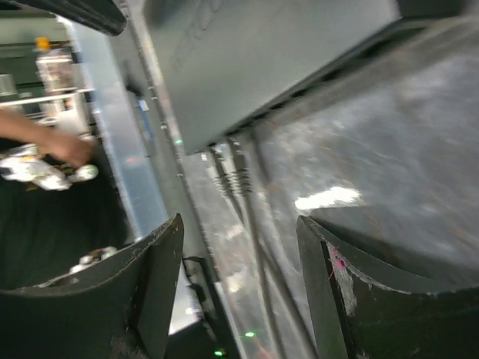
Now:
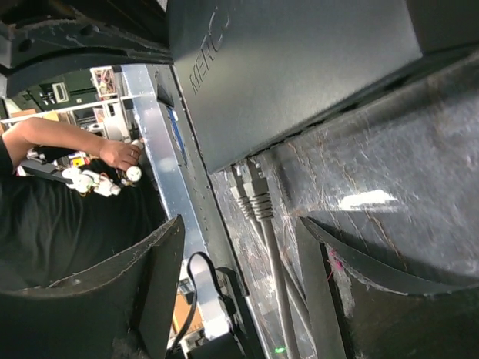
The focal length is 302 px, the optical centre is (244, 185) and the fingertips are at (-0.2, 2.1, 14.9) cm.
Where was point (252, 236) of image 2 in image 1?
[226, 218]
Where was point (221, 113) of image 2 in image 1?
[204, 92]
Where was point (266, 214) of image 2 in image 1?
[245, 189]
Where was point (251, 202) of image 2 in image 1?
[230, 178]
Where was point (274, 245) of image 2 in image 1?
[252, 221]
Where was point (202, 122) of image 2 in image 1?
[182, 102]
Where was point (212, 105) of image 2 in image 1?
[196, 83]
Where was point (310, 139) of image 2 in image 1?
[288, 115]
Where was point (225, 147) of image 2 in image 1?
[206, 125]
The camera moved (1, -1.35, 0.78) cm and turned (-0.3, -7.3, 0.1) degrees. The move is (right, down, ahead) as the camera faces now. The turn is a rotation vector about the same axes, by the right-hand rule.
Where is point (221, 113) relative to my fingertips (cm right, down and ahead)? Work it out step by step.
Same point in image 1: (204, 92)
Lens distortion: small
With the camera's turn undone = (204, 92) rotated by (0.3, 7.3, -0.1) degrees = (243, 91)
Disparity in x = 243 − 221 = 22 px
Pixels from centre = 243 − 244 = -1 px
Depth = (focal length × move right − pixels from centre × move ahead) ÷ disparity = (302 × 1 − (-1) × 0.78) ÷ 22 = (302 − (-0.78)) ÷ 22 = 302.78 ÷ 22 = 13.8 cm
Right of the camera = (x − centre x) × depth ÷ focal length = (221 − 244) × 13.8 ÷ 302 = -1.1 cm
Down from the camera = (y − centre y) × depth ÷ focal length = (113 − 185) × 13.8 ÷ 302 = -3.3 cm
Offset = (right, down, depth) − fingertips = (-1.1, -3.3, 13.8) − (-0.2, 2.1, 14.9) = (-0.9, -5.4, -1.1) cm
Between the fingers? no
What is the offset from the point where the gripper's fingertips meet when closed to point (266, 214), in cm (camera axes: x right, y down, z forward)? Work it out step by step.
Same point in image 1: (245, 189)
Lens distortion: small
With the camera's turn undone = (245, 189) rotated by (0.3, 7.3, -0.1) degrees = (284, 187)
Disparity in y = 187 − 214 = -27 px
Pixels from centre = 187 − 185 = 2 px
Depth = (focal length × move down − pixels from centre × move ahead) ÷ disparity = (302 × (-1.35) − 2 × 0.78) ÷ (-27) = (-407.7 − 1.56) ÷ (-27) = -409.26 ÷ (-27) = 15.2 cm
Right of the camera = (x − centre x) × depth ÷ focal length = (266 − 244) × 15.2 ÷ 302 = 1.1 cm
Down from the camera = (y − centre y) × depth ÷ focal length = (214 − 185) × 15.2 ÷ 302 = 1.5 cm
Offset = (right, down, depth) − fingertips = (1.1, 1.5, 15.2) − (-0.2, 2.1, 14.9) = (1.3, -0.6, 0.3) cm
Between the fingers? maybe
